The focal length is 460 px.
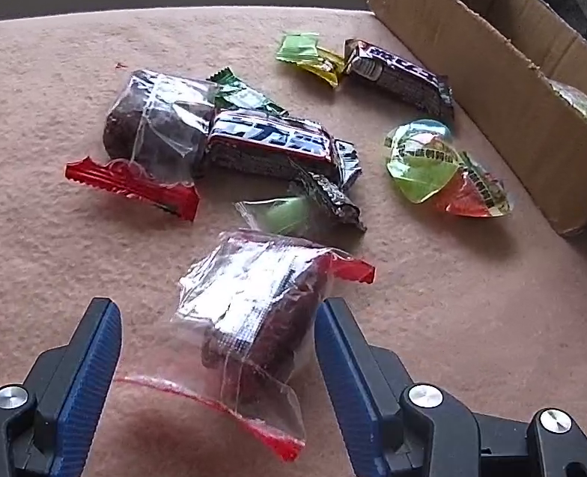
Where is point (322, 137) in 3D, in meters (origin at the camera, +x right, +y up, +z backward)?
(0.014, 0.045, -0.206)

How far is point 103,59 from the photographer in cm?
22.4

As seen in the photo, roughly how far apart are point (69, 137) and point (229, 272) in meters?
0.108

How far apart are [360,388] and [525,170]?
0.221 metres

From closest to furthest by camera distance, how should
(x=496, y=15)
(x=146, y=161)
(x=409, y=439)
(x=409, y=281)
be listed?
(x=409, y=439), (x=146, y=161), (x=409, y=281), (x=496, y=15)

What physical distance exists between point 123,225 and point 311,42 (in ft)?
0.583

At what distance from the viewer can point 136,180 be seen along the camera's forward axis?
169 mm

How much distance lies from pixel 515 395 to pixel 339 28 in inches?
10.79

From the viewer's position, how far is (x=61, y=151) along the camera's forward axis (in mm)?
179

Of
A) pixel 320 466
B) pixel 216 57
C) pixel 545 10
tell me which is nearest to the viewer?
pixel 320 466

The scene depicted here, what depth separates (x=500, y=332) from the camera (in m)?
0.187

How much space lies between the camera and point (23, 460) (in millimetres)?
63

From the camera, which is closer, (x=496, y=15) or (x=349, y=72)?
(x=349, y=72)

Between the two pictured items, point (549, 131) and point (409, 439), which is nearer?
point (409, 439)

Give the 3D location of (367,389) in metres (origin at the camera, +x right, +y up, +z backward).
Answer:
(0.015, -0.030, -0.089)

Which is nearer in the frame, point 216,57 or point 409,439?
point 409,439

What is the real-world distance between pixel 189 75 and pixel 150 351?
0.158 metres

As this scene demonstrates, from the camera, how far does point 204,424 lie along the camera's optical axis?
0.132 m

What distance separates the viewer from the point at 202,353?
4.88 inches

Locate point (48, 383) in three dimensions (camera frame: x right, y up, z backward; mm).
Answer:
(-48, -30, -80)

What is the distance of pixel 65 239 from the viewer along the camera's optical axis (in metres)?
0.156

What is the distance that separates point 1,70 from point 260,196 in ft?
0.513

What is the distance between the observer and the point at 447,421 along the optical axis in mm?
79
